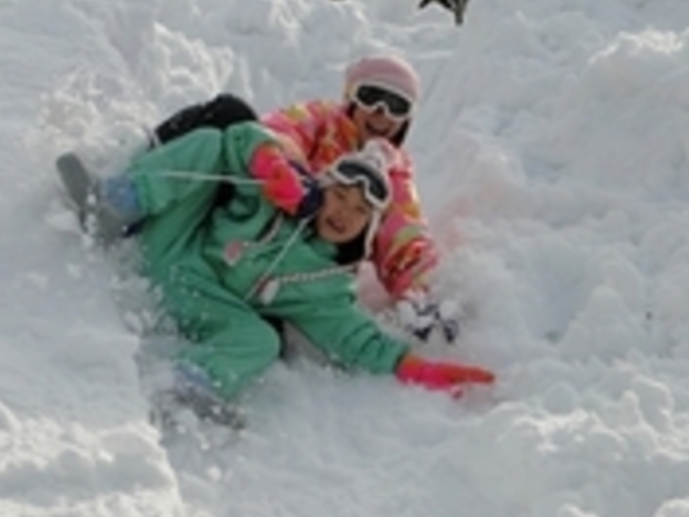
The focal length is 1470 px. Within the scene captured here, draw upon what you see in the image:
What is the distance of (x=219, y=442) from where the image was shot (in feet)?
12.9

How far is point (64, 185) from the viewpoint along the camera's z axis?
4.47m

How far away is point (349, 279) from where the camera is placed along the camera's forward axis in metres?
4.70

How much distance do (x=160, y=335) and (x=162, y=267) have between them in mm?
233

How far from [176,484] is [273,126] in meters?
1.81

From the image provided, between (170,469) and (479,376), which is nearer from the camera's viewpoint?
(170,469)

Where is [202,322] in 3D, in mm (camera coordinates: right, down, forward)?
(-432, 195, 4472)

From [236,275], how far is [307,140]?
2.26ft

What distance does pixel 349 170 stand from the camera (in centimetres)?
461

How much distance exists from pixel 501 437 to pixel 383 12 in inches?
140

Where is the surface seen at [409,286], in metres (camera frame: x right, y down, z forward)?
(0.21, 0.09, 4.75)

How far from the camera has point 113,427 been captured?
356 centimetres

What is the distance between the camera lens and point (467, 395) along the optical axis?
431cm

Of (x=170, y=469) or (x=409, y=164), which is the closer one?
(x=170, y=469)

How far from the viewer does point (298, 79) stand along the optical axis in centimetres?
612

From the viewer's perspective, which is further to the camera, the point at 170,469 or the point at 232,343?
the point at 232,343

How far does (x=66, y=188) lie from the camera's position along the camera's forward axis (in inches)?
176

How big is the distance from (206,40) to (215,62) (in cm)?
14

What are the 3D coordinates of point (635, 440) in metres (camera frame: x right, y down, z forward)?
(0.73, 0.46, 3.70)

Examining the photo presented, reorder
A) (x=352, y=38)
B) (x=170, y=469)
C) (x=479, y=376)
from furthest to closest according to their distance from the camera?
(x=352, y=38) → (x=479, y=376) → (x=170, y=469)

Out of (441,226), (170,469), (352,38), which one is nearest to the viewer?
(170,469)

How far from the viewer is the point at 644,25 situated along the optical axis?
583cm

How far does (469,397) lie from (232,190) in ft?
3.40
